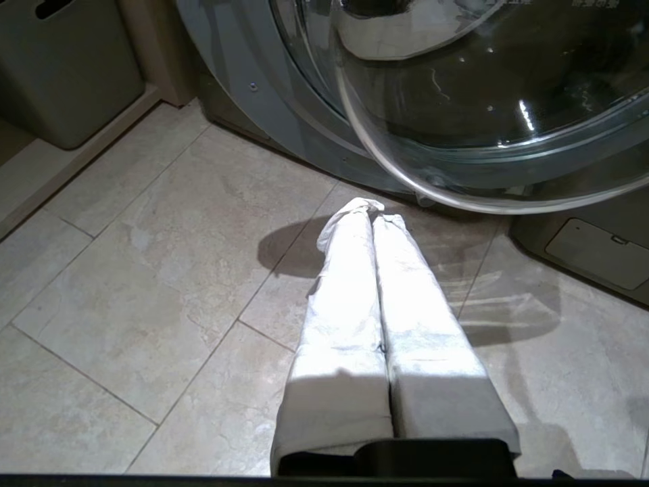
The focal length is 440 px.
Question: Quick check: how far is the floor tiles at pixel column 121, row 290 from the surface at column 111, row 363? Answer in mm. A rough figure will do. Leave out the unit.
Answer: 138

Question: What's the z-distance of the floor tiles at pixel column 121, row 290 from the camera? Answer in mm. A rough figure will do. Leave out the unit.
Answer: 822

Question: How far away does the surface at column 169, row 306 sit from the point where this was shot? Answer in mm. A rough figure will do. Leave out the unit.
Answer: 808

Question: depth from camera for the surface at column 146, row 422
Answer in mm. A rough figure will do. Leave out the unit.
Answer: 702

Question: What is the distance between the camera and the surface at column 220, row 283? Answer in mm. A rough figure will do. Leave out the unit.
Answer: 830

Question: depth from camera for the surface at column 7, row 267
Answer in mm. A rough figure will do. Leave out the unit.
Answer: 845

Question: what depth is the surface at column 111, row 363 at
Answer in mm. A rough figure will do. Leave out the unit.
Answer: 751

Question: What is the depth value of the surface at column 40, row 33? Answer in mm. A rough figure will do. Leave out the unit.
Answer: 764

